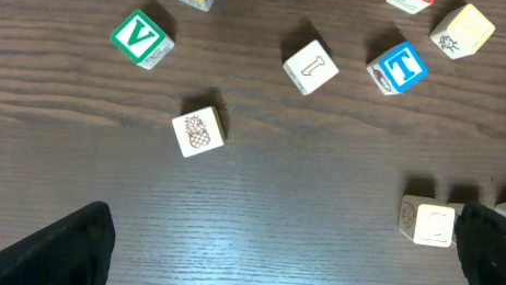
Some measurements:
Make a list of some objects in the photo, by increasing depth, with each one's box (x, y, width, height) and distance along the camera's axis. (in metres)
1. wooden letter block: [111, 10, 63, 60]; 0.258 m
2. wooden letter block: [172, 106, 53, 52]; 0.259 m
3. wooden letter block: [284, 41, 54, 54]; 0.268 m
4. wooden letter block: [399, 195, 57, 53]; 0.270 m
5. wooden letter block: [367, 42, 61, 53]; 0.273 m
6. wooden letter block: [430, 4, 65, 55]; 0.279 m

